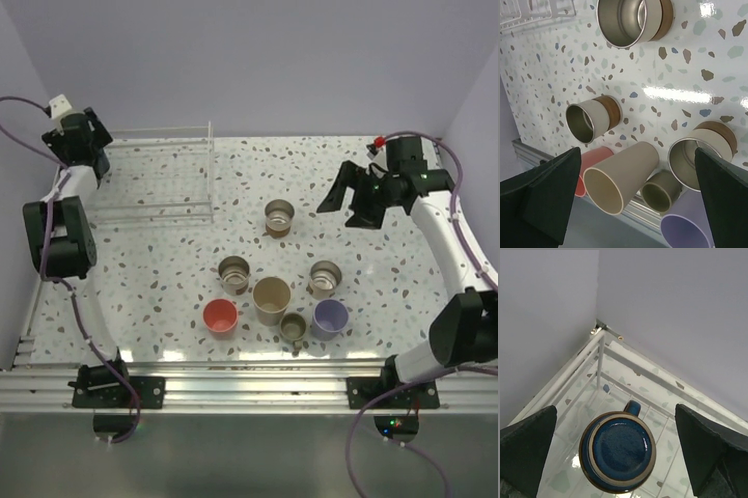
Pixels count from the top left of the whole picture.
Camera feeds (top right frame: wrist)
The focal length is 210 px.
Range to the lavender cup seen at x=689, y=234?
322 millimetres
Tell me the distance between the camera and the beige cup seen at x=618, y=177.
315 millimetres
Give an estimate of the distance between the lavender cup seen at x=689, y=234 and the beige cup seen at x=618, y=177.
144 millimetres
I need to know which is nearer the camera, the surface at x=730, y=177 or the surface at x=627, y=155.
The surface at x=730, y=177
